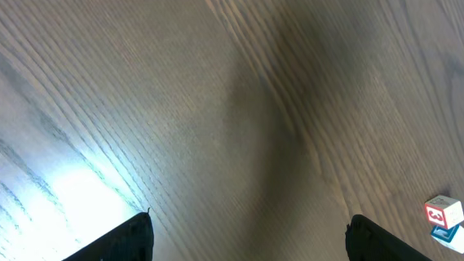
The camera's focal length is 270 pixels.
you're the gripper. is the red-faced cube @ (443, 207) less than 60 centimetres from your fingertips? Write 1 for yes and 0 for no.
1
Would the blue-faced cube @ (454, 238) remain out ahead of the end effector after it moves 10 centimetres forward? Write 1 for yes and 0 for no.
1
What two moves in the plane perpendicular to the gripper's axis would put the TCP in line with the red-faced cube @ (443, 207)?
25.9 centimetres right; 17.2 centimetres down
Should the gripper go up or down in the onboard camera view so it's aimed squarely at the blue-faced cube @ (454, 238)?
down
